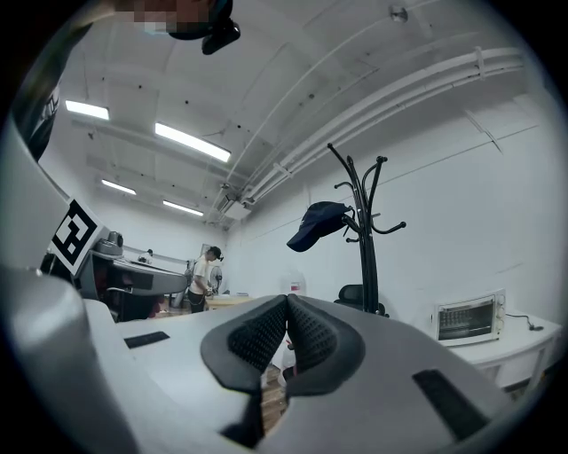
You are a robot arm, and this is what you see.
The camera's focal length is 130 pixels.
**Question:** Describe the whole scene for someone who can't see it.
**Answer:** A wide fisheye view looks past a gripper with dark fingers into a white room with pipes and strip lights along the ceiling. A dark blue cap hangs on a black coat rack, and a toaster oven sits on a white table to the right. In the background on the left, a person in a light top stands near some desks and equipment.

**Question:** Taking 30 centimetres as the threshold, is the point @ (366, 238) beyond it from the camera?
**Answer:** yes

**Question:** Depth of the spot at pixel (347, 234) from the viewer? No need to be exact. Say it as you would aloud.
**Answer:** one hundred forty-six centimetres

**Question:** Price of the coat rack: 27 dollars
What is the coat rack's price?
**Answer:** 27 dollars

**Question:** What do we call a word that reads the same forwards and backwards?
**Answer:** A word that reads the same in both directions is called a palindrome.

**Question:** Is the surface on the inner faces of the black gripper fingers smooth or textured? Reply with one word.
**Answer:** Textured

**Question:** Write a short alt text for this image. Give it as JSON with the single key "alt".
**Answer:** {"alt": "Fisheye view from a gripper of a white room with a cap on a black coat rack and a toaster oven on a table"}

